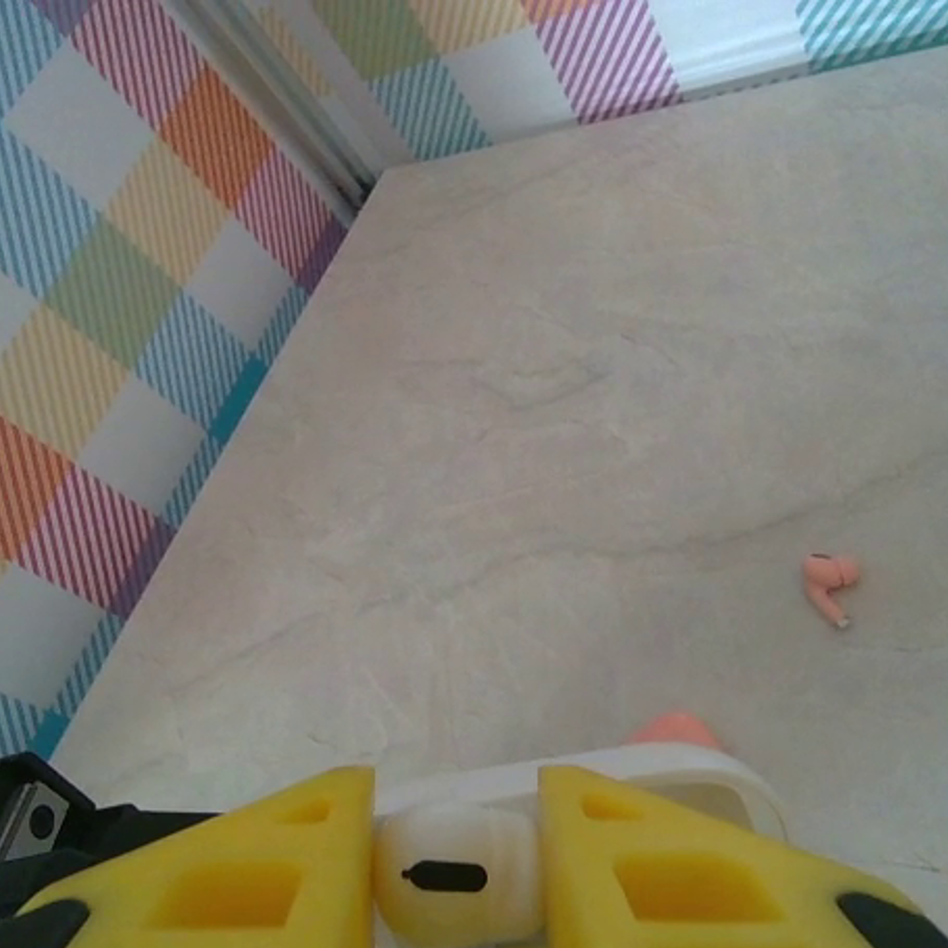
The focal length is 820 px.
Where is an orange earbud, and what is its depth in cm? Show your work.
Location: (828, 588)
Opposite edges: (831, 555), (831, 621)
Apparent size = 621 − 555 = 66 px
Real size ≈ 2.8 cm
Distance from the camera = focal length × real size ÷ apparent size = 820 × 2.8 ÷ 66 = 34.8 cm
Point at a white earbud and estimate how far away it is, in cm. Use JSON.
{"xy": [442, 876], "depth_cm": 8.6}
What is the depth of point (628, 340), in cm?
48.6
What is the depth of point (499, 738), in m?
0.40
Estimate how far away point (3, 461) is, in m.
0.59
